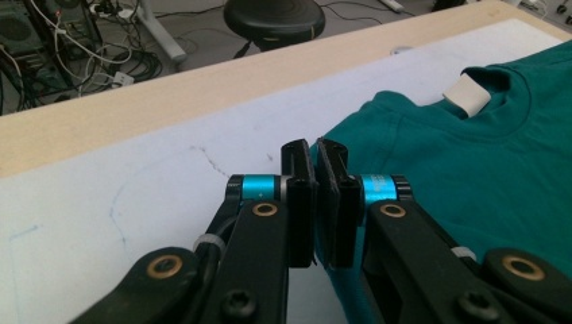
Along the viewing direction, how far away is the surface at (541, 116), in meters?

0.267 meters

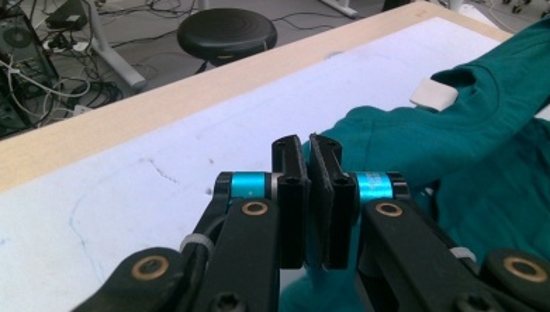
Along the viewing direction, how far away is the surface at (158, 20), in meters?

1.893 meters

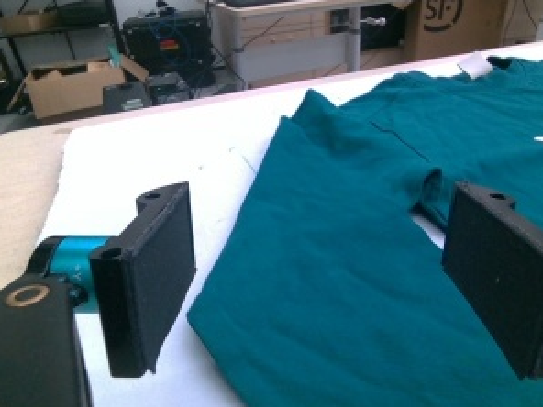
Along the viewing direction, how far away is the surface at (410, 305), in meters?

0.164 meters

